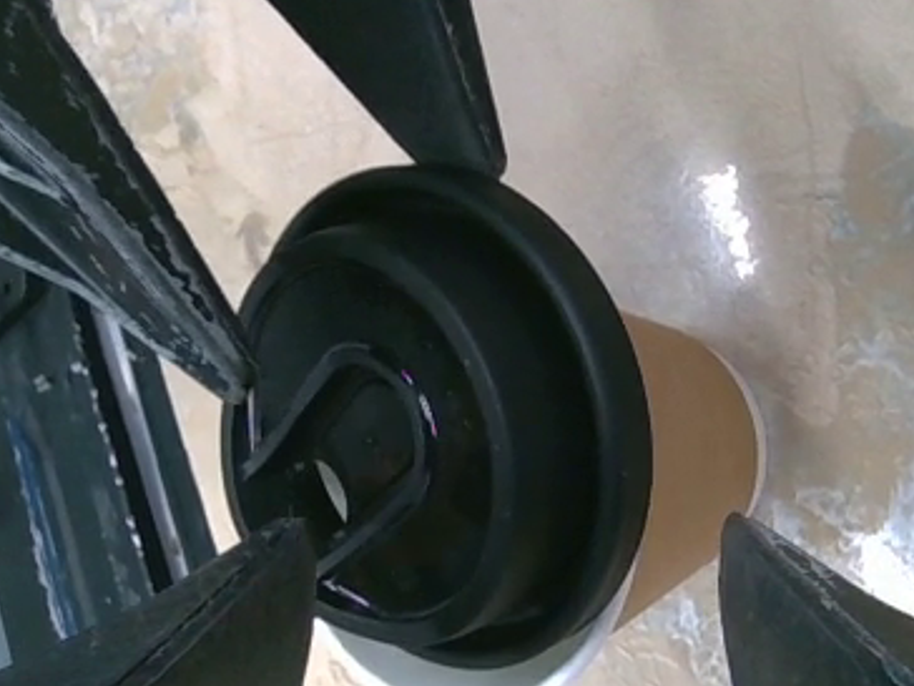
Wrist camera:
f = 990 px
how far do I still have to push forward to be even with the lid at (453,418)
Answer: 1.3 centimetres
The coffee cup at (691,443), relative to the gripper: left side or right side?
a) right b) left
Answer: a
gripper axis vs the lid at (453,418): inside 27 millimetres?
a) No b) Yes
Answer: b
